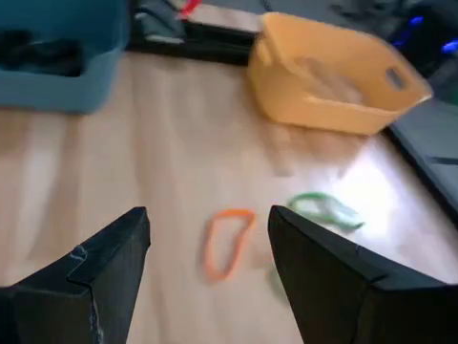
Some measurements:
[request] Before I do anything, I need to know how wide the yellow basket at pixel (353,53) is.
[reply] 20.9 centimeters
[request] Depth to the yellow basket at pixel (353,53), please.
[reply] 44.9 centimeters
